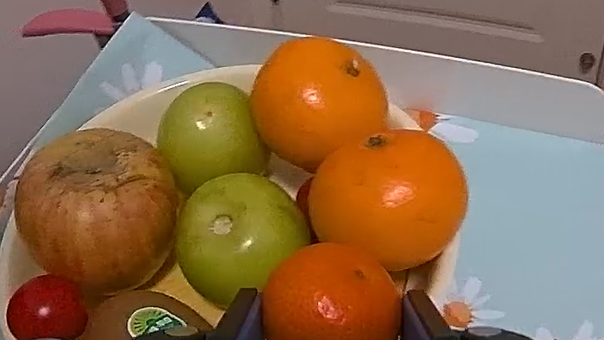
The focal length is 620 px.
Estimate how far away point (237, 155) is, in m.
0.264
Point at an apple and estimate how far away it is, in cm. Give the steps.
Pixel: (238, 225)
Endpoints: (186, 279), (282, 188)
Size in pixels = sqrt((282 - 186)^2 + (279 - 188)^2) = 132 px
Actual size ≈ 5.1 cm
Depth = focal length * actual size / size in pixels = 620 * 5.1 / 132 = 24.0 cm
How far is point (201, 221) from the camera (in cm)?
23.0
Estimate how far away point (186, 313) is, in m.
0.221
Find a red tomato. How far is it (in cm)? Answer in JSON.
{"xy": [45, 304], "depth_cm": 21.1}
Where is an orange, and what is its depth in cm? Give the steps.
Pixel: (316, 98)
Endpoints: (257, 131), (369, 64)
Size in pixels = sqrt((369 - 257)^2 + (131 - 64)^2) = 131 px
Actual size ≈ 5.4 cm
Depth = focal length * actual size / size in pixels = 620 * 5.4 / 131 = 25.6 cm
